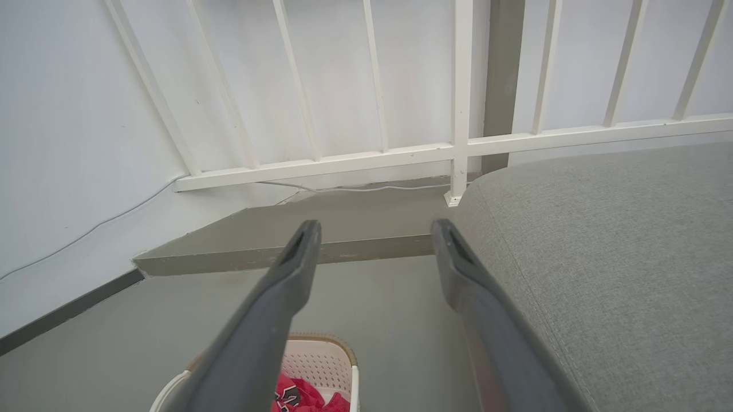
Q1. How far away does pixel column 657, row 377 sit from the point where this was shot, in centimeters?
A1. 17.0

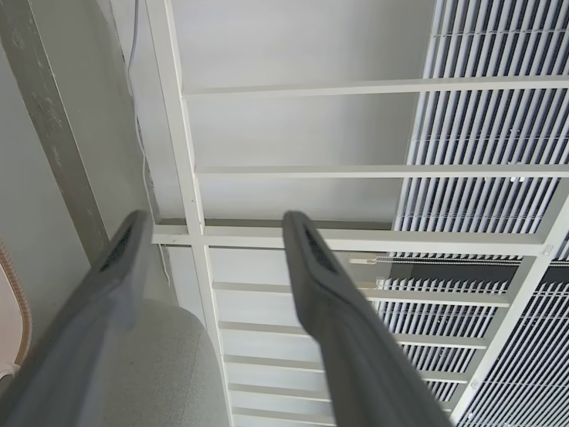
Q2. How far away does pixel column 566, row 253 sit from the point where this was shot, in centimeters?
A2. 111.7

